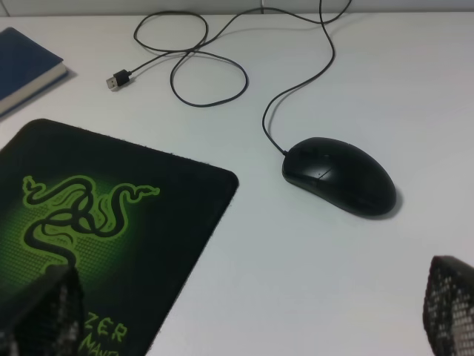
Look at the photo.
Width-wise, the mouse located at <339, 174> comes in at 60 mm.
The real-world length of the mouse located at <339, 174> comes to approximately 112 mm.
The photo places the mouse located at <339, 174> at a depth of 414 mm.
